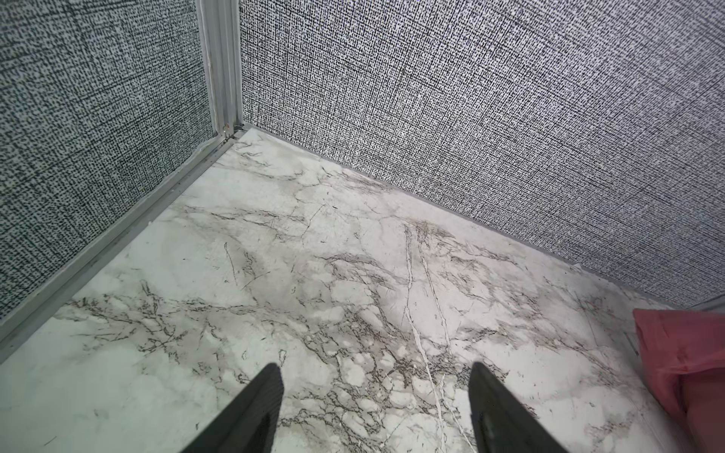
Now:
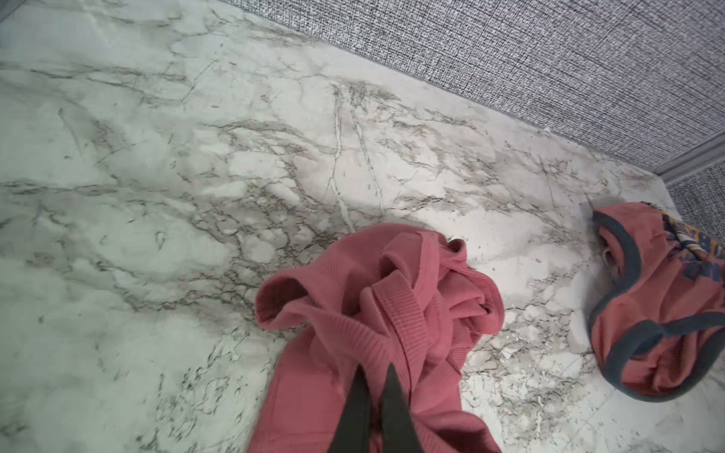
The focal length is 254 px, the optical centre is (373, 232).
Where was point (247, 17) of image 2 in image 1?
[344, 172]
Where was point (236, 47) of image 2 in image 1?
[336, 194]
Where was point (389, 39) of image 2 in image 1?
[444, 188]
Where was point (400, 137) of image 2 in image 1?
[456, 271]
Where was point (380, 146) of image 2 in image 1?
[442, 278]
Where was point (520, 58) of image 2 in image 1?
[551, 210]
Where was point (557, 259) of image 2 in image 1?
[610, 404]
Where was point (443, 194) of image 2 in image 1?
[497, 326]
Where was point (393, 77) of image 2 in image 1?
[447, 217]
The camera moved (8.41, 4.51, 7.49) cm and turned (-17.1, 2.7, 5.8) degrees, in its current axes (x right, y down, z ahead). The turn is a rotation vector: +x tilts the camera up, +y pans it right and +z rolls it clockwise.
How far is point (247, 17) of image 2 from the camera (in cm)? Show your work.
Match in image 1: (344, 172)
Lens distortion: small, but non-square pixels can throw off triangulation
Depth ≈ 36.4 cm
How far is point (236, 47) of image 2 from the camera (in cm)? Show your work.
Match in image 1: (336, 194)
Lens distortion: small, but non-square pixels can throw off triangulation
Depth ≈ 33.6 cm
